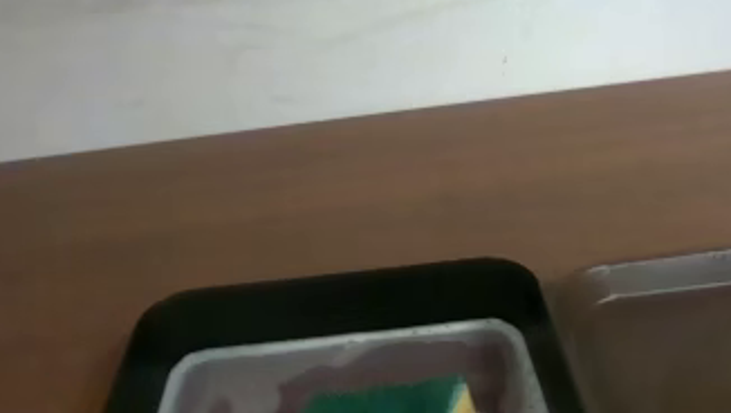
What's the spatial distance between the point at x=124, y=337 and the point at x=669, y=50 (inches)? 19.4 in
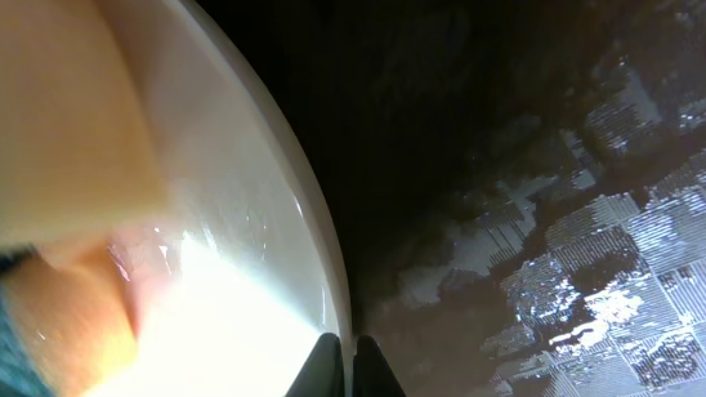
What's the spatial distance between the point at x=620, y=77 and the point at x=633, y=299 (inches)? 1.6 in
